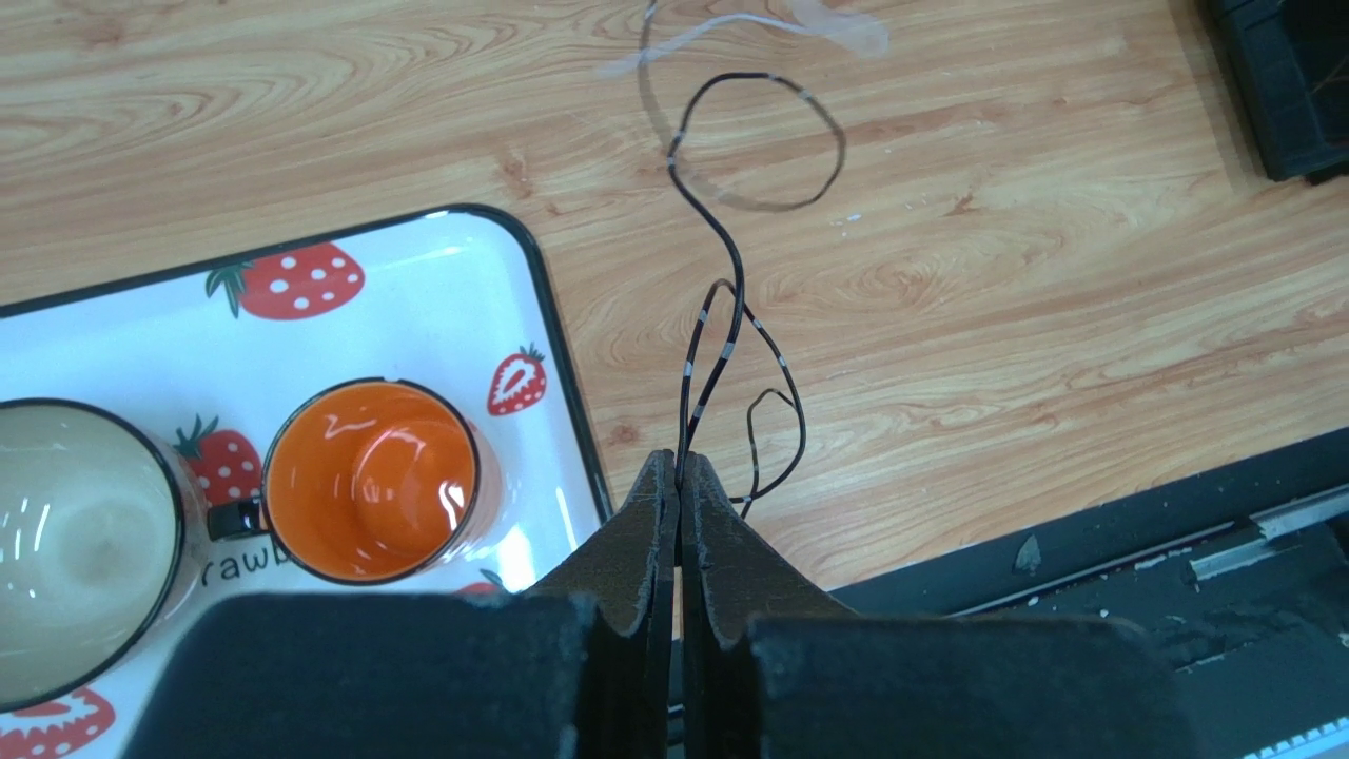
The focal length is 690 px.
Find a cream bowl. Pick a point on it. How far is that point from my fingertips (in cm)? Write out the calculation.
Where the fingertips would meet: pixel (680, 473), depth: about 14.9 cm
Cream bowl: pixel (63, 546), depth: about 33.3 cm
Forward = object depth - fingertip depth = 33.3 - 14.9 = 18.4 cm
Right of the fingertips: about -30.5 cm
Down from the fingertips: about 6.0 cm
Distance = sqrt(forward^2 + right^2 + down^2) = sqrt(18.4^2 + (-30.5)^2 + 6.0^2) = 36.1 cm
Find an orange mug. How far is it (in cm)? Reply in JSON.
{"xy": [370, 478], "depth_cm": 36.0}
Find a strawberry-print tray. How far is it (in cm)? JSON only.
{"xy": [539, 300], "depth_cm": 38.6}
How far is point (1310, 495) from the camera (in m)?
0.43
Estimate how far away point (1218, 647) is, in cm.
39.8
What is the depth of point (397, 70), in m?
0.42
